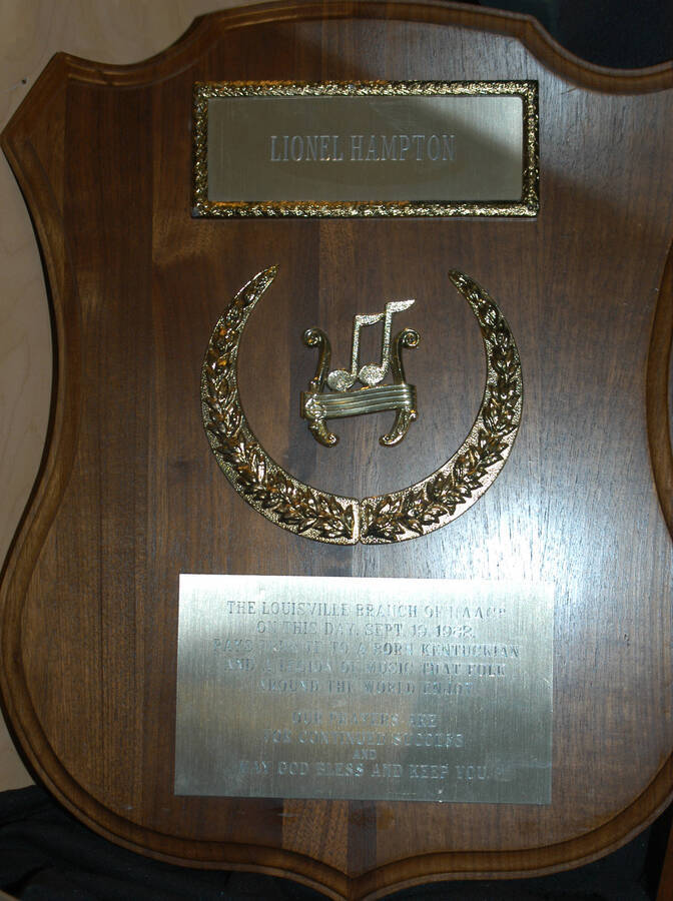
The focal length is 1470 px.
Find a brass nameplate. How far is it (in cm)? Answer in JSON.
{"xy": [365, 689], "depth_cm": 49.1}
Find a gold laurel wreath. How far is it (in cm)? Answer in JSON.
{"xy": [388, 507], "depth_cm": 49.7}
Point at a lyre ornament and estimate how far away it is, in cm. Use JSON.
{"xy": [367, 377], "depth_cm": 49.8}
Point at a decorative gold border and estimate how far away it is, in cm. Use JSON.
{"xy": [364, 90], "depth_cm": 50.3}
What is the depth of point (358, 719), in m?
0.49
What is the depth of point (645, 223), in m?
0.50
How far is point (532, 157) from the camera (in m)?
0.50
